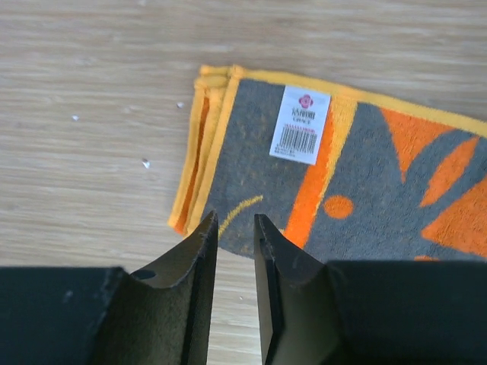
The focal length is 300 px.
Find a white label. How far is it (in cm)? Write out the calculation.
Location: (301, 118)
Edges: (291, 159), (308, 90)
Apparent size = √((308 − 291)² + (159 − 90)²) = 71 px
Physical size ≈ 4.7 cm
Depth = focal length × physical size / apparent size = 300 × 4.7 / 71 = 19.9 cm
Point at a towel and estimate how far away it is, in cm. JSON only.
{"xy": [367, 175], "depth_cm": 20.4}
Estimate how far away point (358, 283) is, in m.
0.035
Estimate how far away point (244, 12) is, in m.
0.196
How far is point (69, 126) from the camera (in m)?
0.226
